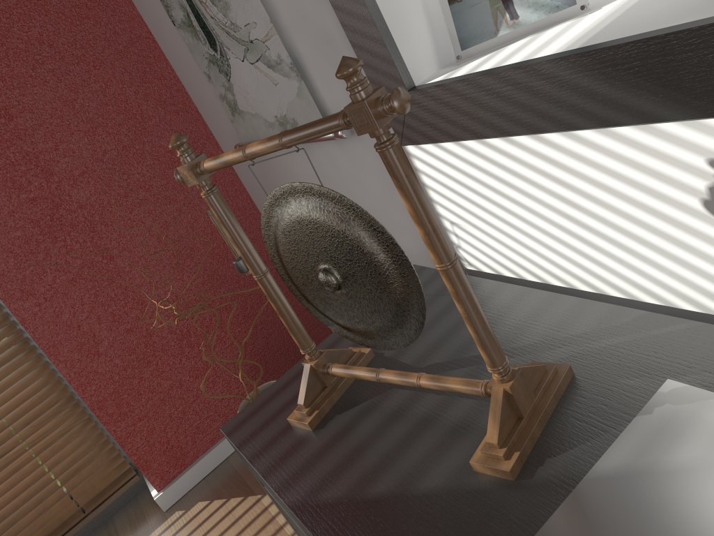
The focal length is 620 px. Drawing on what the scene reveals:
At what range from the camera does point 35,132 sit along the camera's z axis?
1.84m

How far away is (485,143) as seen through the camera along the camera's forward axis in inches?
39.4

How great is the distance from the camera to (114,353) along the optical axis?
2.02m

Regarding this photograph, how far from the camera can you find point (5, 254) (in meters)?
1.84

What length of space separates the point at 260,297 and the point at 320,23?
1259mm

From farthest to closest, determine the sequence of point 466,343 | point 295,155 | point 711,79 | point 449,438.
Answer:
1. point 295,155
2. point 466,343
3. point 449,438
4. point 711,79

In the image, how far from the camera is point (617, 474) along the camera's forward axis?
2.18ft

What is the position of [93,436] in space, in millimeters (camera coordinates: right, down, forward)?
(-928, 592, 2175)

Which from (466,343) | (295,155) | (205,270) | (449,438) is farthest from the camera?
(205,270)

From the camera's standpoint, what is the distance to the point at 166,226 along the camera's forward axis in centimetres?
205

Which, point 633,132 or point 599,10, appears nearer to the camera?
point 633,132

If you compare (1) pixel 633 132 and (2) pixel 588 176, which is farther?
(2) pixel 588 176

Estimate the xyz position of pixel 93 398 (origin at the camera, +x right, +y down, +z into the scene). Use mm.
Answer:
(-853, 421, 2003)

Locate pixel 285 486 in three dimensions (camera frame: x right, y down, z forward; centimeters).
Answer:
(-11, 33, 93)

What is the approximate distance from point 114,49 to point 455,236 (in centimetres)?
131

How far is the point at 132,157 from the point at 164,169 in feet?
0.34

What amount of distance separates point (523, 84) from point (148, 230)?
1.51 m

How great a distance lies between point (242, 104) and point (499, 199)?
2.87ft

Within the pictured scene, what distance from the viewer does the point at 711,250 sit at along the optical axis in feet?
2.58

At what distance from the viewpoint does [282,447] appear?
1.02 meters

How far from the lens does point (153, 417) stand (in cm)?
210

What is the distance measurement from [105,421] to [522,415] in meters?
1.66

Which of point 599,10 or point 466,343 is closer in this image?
point 599,10
